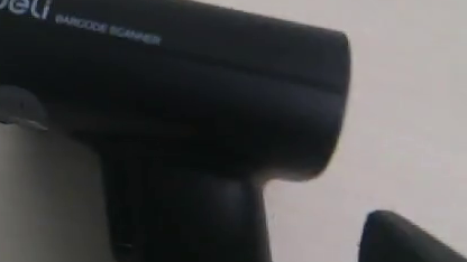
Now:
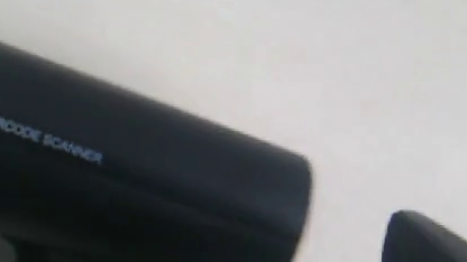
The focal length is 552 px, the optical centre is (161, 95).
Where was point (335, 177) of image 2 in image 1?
[364, 51]
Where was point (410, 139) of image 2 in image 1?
[433, 9]
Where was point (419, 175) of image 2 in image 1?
[446, 40]
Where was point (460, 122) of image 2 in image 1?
out of view
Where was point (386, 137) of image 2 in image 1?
[410, 10]
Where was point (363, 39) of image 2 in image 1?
out of view
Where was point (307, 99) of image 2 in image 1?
out of view
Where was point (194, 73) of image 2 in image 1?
out of view
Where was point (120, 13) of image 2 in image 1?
out of view
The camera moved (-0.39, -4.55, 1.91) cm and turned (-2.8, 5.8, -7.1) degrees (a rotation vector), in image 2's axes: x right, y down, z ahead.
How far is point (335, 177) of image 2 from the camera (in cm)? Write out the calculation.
In image 1: (364, 51)
Lens distortion: small
Corrected for the turn = (364, 51) rotated by (2.8, -5.8, 7.1) degrees = (309, 47)
Shift in y = 47 − 177 = -130 px
Pixels from centre = 47 − 95 = -48 px
Depth = (focal length × move down − pixels from centre × move ahead) ÷ shift = (552 × (-4.55) − (-48) × 1.91) ÷ (-130) = (-2511.6 − (-91.68)) ÷ (-130) = -2419.92 ÷ (-130) = 18.6 cm
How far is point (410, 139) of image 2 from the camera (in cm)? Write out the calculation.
In image 1: (433, 9)
Lens distortion: small
Corrected for the turn = (433, 9) rotated by (2.8, -5.8, 7.1) degrees = (378, 15)
Shift in y = 15 − 139 = -124 px
Pixels from centre = 15 − 95 = -80 px
Depth = (focal length × move down − pixels from centre × move ahead) ÷ shift = (552 × (-4.55) − (-80) × 1.91) ÷ (-124) = (-2511.6 − (-152.8)) ÷ (-124) = -2358.8 ÷ (-124) = 19.0 cm
